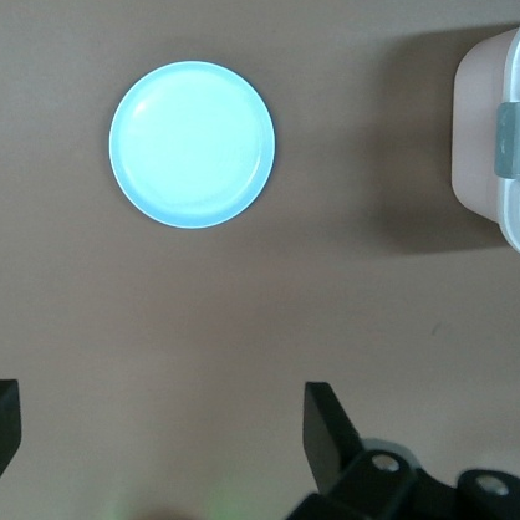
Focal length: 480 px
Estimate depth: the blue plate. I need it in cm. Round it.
55
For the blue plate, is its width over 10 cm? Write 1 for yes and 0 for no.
1
